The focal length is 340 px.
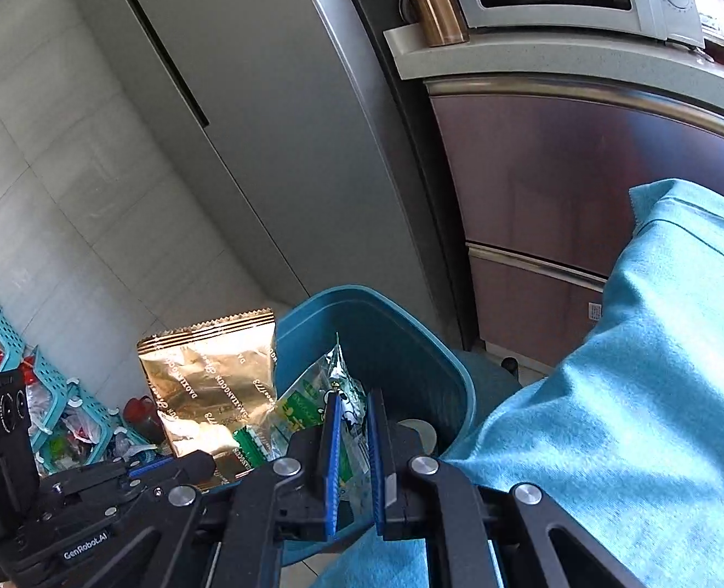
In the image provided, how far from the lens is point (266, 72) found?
46.5 centimetres

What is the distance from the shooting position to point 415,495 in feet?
0.222

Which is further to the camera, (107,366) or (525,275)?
(107,366)

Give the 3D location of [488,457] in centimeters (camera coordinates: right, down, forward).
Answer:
(5.0, 6.2, 11.3)

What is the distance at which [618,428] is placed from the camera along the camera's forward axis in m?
0.094

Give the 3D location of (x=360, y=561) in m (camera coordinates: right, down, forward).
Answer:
(0.000, 0.105, 0.102)

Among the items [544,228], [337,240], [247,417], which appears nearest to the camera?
[247,417]

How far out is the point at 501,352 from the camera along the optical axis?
2.667ft

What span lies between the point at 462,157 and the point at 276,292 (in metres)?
1.008

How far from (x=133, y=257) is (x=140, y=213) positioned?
0.161 meters

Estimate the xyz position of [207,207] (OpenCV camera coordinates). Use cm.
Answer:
(-55.3, -32.4, 110.5)

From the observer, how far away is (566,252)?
48.9 cm

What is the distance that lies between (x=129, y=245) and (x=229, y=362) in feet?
3.673

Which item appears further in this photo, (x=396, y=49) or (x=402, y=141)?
(x=402, y=141)

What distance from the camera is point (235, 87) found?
533 millimetres

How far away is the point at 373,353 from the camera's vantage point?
31.4 centimetres

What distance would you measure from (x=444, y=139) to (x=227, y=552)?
0.564 m

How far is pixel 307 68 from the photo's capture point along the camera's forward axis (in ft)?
1.375

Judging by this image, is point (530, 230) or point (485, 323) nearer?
point (530, 230)

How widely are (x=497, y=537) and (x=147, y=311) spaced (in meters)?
1.346

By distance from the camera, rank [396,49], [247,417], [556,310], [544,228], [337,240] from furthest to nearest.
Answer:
[337,240], [556,310], [544,228], [396,49], [247,417]

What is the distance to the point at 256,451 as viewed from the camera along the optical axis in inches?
7.37

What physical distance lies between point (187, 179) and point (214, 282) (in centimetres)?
44.4
